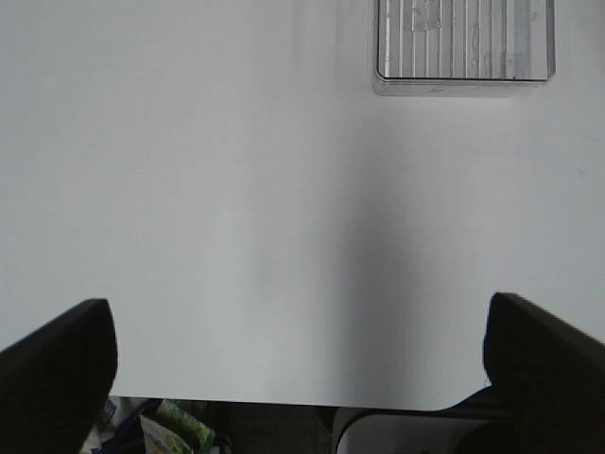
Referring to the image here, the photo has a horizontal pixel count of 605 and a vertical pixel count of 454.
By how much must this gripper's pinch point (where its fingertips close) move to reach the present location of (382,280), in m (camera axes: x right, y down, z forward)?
(0.068, 0.029, 0.264)

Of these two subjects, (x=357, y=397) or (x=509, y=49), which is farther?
(x=509, y=49)

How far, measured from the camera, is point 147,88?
15.88 inches

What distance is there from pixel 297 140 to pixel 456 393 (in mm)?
242

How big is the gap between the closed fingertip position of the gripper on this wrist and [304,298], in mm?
266

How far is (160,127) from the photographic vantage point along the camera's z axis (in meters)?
0.400

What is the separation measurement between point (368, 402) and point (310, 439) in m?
0.475

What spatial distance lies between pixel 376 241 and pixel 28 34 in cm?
34.9

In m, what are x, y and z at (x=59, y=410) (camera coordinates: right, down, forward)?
(-0.048, 0.041, 0.094)

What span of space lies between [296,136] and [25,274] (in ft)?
0.821

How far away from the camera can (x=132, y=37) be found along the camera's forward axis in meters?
0.408

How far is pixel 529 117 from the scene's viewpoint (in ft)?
1.314

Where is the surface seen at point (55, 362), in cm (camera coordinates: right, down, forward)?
(-4.8, 3.1, 9.2)

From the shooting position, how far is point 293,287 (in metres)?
0.384

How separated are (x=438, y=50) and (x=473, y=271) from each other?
0.626 feet

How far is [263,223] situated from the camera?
391mm

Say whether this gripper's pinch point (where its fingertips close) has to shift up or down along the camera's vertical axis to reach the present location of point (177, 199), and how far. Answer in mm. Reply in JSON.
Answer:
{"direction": "up", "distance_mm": 38}

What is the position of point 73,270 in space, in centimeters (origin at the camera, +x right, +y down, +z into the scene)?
(-18.7, 5.2, 38.7)

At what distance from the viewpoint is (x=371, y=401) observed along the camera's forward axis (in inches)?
14.67

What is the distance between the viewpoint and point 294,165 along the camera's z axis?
0.397 metres

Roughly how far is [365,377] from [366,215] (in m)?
0.131

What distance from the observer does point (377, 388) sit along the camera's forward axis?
37.4 cm

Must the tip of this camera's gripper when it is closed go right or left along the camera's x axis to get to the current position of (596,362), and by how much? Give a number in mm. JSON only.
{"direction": "right", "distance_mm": 53}
